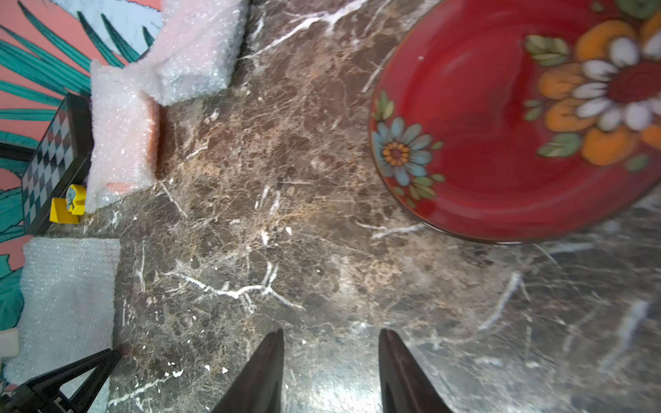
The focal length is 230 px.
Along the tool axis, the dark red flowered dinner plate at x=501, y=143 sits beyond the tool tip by 94 mm.
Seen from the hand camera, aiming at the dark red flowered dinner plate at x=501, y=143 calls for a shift up.
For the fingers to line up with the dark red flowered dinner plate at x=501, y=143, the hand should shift 114 mm right.
